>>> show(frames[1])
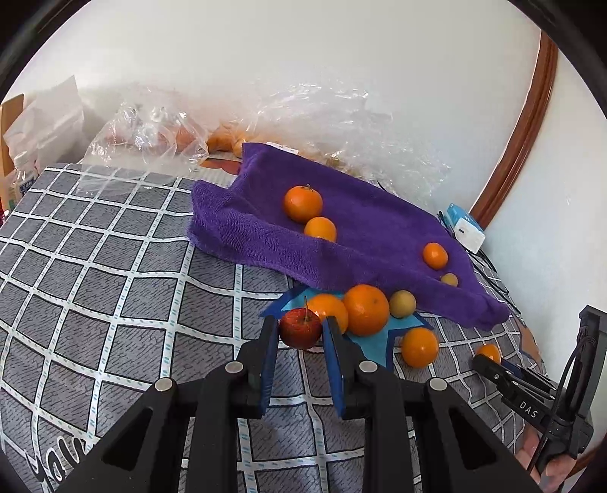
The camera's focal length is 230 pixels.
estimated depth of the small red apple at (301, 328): 11 centimetres
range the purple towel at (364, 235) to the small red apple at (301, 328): 20 centimetres
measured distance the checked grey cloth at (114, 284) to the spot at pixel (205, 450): 14 centimetres
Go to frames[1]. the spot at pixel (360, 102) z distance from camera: 30 centimetres
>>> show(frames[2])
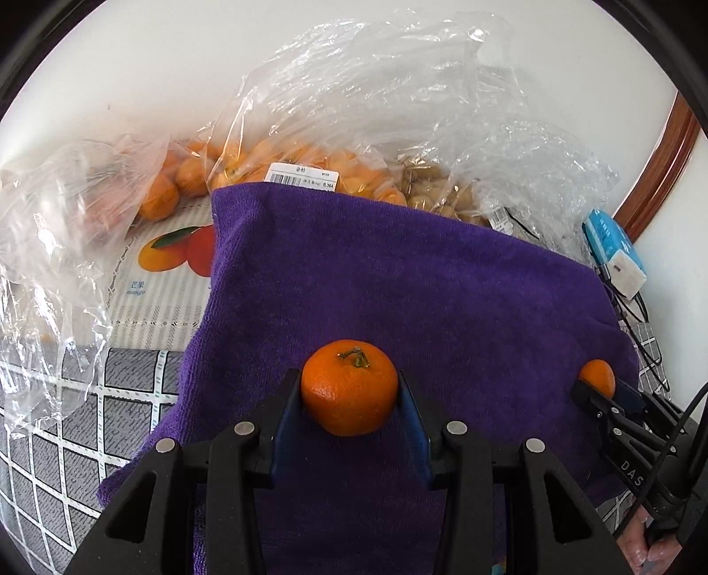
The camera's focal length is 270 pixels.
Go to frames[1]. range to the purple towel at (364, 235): 28 centimetres
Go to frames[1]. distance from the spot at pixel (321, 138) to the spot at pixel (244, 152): 16 centimetres
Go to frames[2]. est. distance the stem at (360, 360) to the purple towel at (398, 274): 9 centimetres
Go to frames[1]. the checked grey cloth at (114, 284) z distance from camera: 12 centimetres
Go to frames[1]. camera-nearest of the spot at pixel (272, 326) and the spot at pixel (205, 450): the spot at pixel (205, 450)
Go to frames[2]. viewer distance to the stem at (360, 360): 11 centimetres
